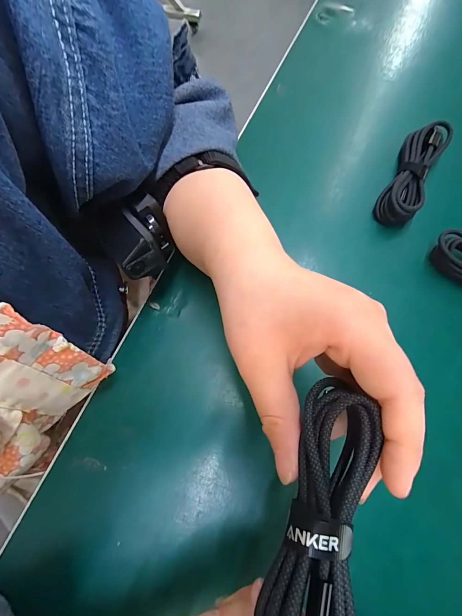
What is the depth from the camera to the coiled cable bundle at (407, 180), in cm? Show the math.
Edge pixels: (437, 120), (388, 227)
Real size parallel to the image plane ≈ 10.7 cm
Size in pixels = √((437 − 388)² + (227 − 120)²) = 118 px
Focal length ≈ 300 px
Distance from the camera = focal length × real size ÷ size in pixels = 300 × 10.7 ÷ 118 = 27.2 cm
